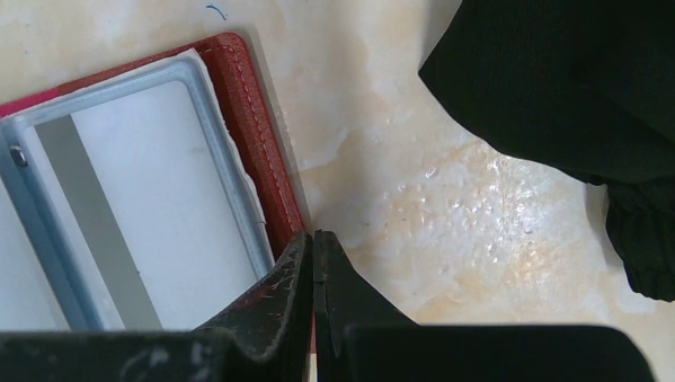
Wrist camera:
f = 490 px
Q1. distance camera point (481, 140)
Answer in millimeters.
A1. ~142mm

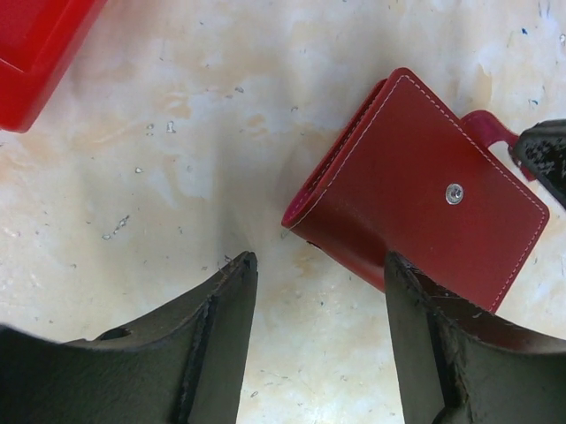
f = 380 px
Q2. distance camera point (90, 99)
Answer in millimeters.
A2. ~133mm

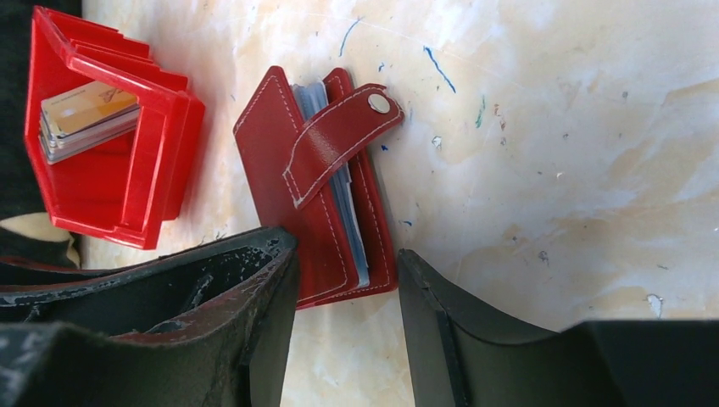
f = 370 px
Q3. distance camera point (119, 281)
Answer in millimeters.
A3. ~124mm

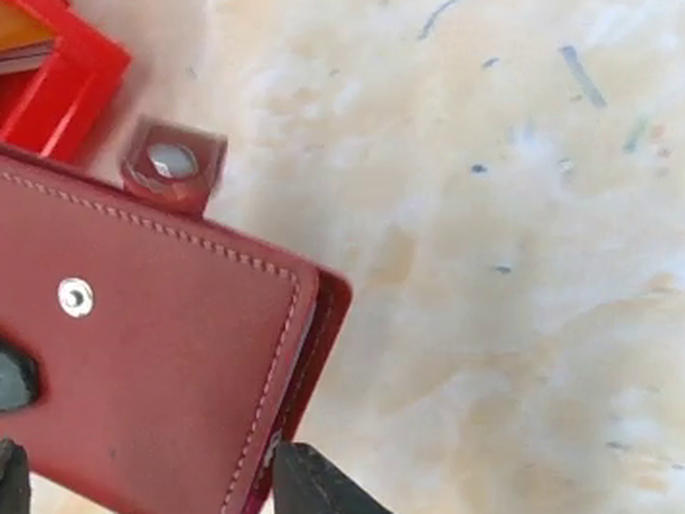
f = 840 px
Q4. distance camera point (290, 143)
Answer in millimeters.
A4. ~316mm

